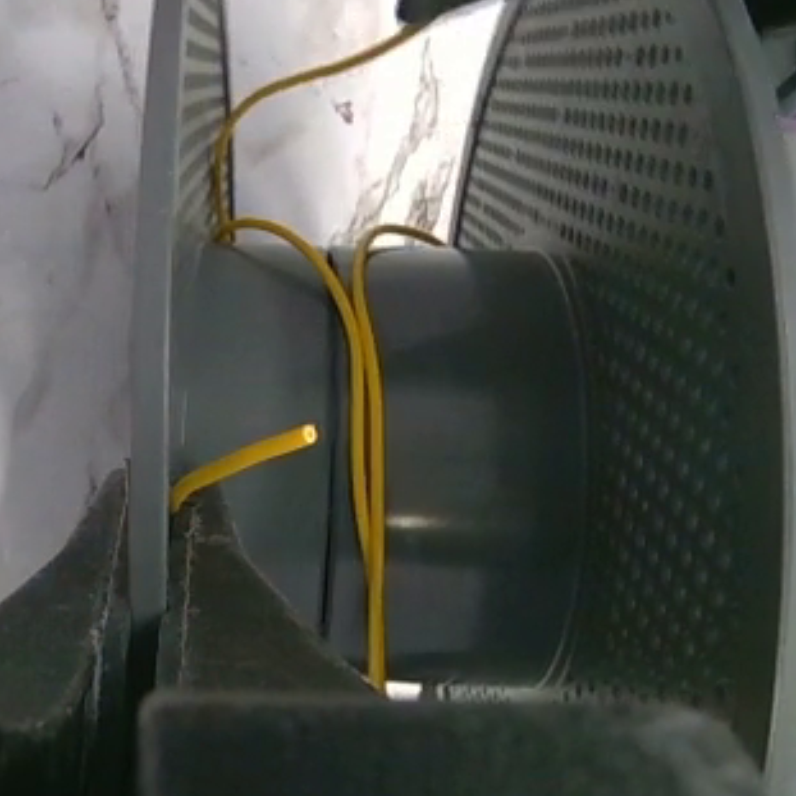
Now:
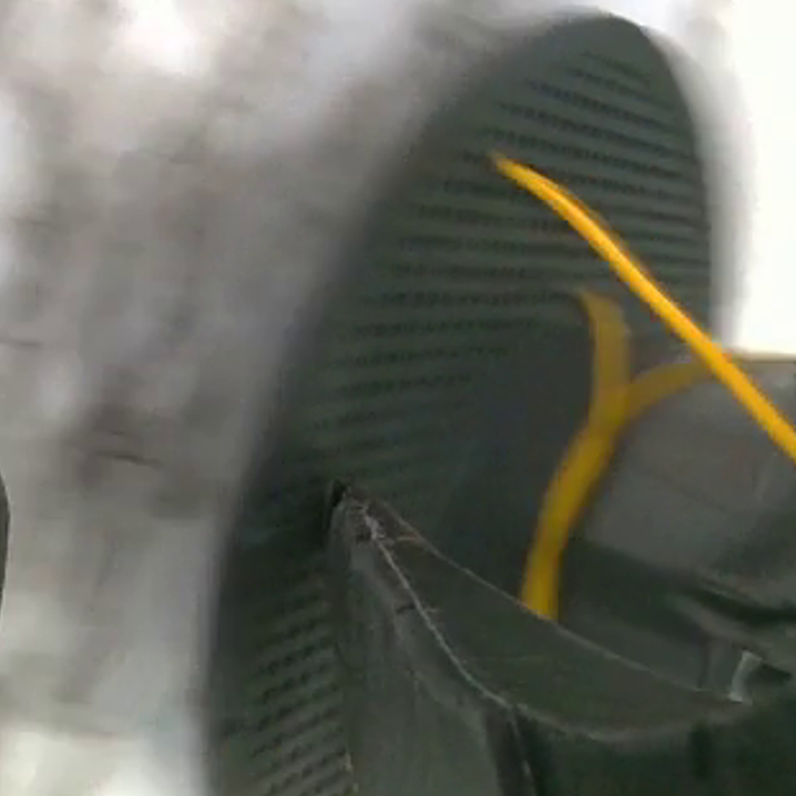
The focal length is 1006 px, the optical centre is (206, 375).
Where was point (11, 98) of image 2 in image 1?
out of view
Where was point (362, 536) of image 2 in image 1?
on the gripper
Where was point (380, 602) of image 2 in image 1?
on the gripper
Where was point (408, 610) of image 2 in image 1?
on the gripper
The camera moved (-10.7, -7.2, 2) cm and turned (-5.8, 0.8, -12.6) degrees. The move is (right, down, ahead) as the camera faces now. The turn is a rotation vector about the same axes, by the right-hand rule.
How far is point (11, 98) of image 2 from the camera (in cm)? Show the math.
Same point in image 1: out of view, so can't triangulate
Estimated depth ≈ 13.7 cm
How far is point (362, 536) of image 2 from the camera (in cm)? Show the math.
Same point in image 1: it moves with the camera, so can't triangulate
Estimated depth ≈ 12.0 cm
